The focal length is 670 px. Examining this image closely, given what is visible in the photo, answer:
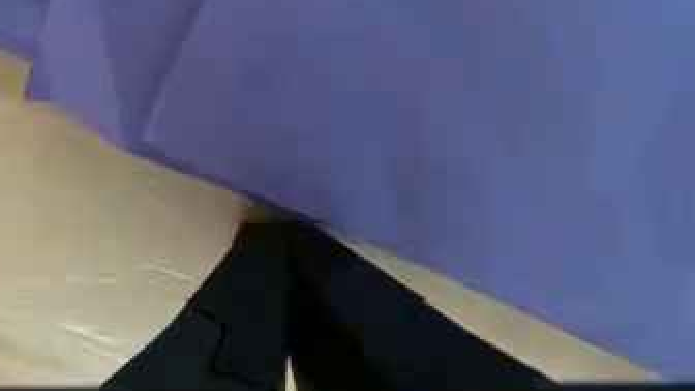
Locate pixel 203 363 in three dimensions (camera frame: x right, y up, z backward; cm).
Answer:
(-1.3, -1.5, -6.1)

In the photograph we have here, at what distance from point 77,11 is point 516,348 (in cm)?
8.9

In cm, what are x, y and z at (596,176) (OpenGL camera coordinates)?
(3.6, 0.3, -10.6)

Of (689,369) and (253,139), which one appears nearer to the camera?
(253,139)

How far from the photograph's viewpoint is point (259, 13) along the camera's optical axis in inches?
3.57

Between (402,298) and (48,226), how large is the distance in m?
0.058

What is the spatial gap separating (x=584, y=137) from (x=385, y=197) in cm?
3.0

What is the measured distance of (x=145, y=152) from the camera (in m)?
0.098

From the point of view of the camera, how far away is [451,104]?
3.90 inches

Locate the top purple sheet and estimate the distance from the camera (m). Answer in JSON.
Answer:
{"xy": [398, 71], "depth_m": 0.096}

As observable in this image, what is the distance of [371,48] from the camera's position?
9.5 centimetres

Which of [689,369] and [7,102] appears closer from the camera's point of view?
[7,102]

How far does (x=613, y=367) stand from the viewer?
124 millimetres

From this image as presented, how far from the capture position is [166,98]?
0.094 meters

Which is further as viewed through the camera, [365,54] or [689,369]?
[689,369]

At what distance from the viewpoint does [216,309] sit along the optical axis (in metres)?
0.072

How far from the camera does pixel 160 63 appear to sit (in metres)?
0.092

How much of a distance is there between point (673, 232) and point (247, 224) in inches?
2.55
